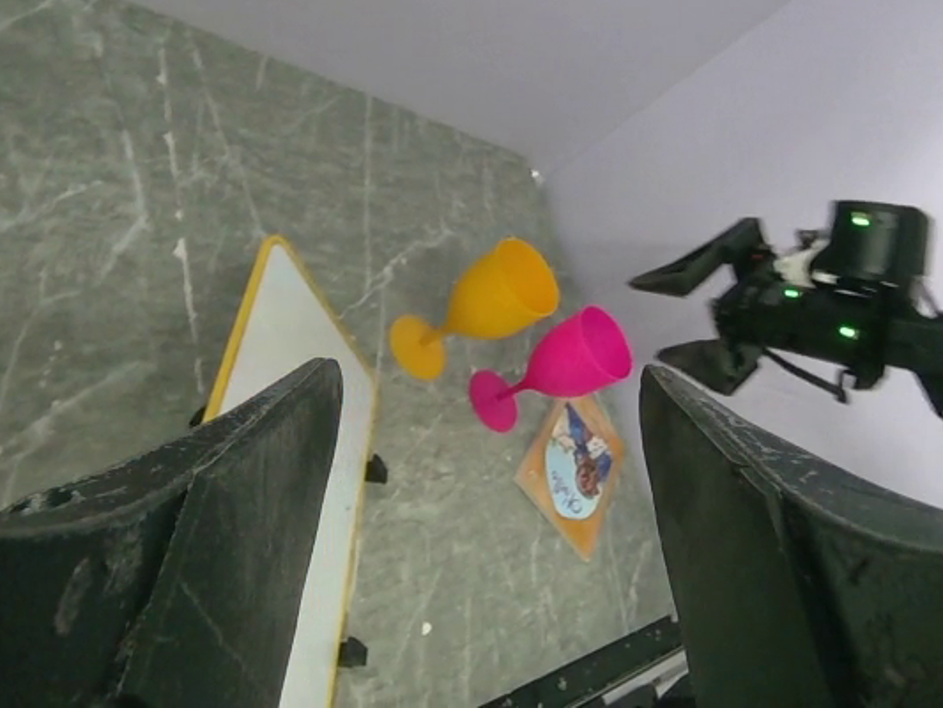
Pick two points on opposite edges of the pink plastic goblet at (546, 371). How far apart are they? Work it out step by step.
Real size ≈ 18.2 cm
Edges: (474, 408), (623, 334)
Size in the image = √((623 − 474)² + (408 − 334)²) = 166 px
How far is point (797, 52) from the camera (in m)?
0.91
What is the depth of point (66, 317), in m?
0.50
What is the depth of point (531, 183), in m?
1.11
